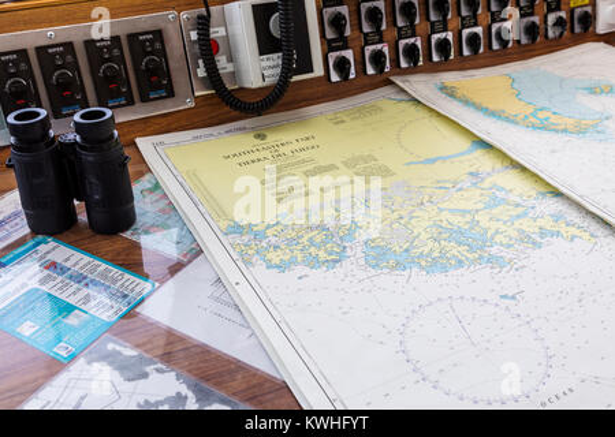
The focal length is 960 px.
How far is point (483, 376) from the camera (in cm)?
90.6
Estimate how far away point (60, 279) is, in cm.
105.9
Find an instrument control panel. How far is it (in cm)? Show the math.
Pixel: (62, 79)
Edge pixels: (53, 44), (71, 114)
Size in pixels = √((71 - 53)² + (114 - 44)²) = 72 px
Real size ≈ 9.4 cm
Distance = focal length × real size / size in pixels = 960 × 9.4 / 72 = 125.3 cm
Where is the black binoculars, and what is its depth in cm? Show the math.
Pixel: (71, 171)
Edge pixels: (10, 115), (131, 226)
Size in pixels = √((131 - 10)² + (226 - 115)²) = 164 px
Real size ≈ 19.0 cm
Distance = focal length × real size / size in pixels = 960 × 19.0 / 164 = 111.2 cm
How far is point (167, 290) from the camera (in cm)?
103.4
